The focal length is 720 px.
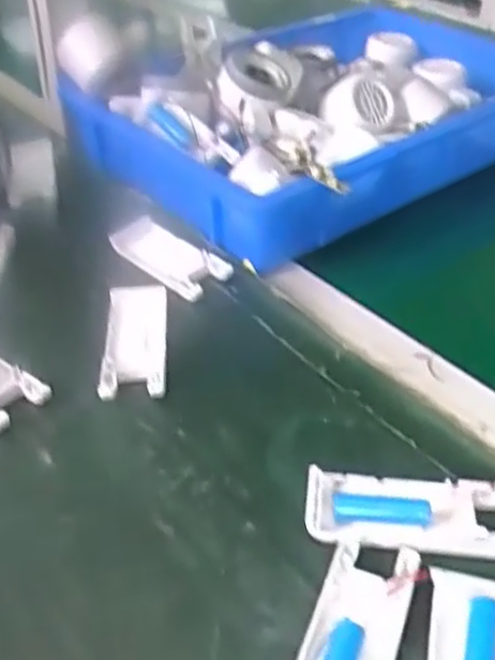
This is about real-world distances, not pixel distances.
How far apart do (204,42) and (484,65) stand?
0.31 meters

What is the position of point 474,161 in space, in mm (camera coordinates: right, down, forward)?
(209, -155, 656)

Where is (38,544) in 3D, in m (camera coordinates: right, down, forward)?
(-0.104, 0.107, 0.369)

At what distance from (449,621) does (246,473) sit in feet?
0.43

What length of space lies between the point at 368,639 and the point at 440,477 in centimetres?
10.2

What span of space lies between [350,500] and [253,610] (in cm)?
7.5

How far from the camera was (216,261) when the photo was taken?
20.98 inches

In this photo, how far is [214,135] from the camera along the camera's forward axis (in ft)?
1.79

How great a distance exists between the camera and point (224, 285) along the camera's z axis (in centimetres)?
52.8

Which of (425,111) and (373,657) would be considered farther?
(425,111)

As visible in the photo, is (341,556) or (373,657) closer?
(373,657)

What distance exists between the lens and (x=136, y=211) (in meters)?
0.57

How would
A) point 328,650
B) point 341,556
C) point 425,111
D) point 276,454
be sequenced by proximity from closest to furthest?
point 328,650
point 341,556
point 276,454
point 425,111

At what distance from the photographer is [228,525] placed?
0.38m

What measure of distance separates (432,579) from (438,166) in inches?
14.93

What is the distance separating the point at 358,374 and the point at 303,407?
1.70 inches

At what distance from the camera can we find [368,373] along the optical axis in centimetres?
46.4

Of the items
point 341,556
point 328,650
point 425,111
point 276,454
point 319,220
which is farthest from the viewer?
point 425,111

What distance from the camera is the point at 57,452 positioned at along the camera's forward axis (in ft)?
1.37

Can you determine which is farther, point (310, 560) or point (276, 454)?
point (276, 454)

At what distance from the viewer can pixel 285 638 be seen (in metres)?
0.33

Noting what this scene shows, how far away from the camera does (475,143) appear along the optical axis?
24.66 inches

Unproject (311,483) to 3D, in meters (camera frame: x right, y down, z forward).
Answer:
(0.034, 0.082, 0.389)
